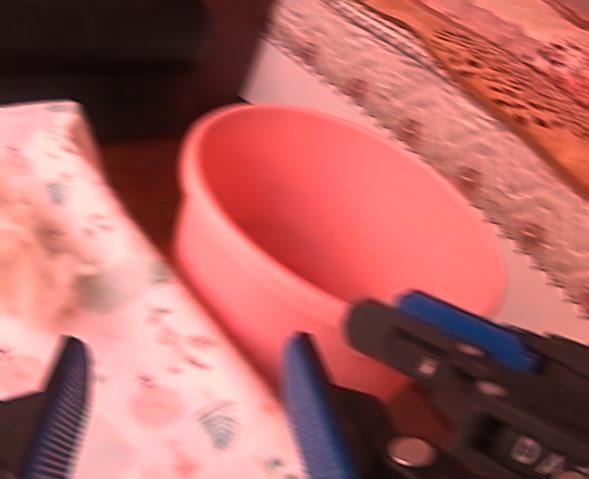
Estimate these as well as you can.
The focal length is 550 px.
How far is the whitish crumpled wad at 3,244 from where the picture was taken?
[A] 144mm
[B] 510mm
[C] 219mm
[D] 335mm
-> C
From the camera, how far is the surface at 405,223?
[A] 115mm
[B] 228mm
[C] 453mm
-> C
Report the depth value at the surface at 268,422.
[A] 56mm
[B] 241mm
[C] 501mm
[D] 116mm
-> B
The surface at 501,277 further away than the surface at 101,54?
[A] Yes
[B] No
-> B
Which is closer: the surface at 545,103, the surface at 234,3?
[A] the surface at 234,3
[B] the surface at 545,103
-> B
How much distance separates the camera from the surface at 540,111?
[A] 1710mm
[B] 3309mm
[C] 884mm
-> C
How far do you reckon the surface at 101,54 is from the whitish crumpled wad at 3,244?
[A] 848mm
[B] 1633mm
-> A
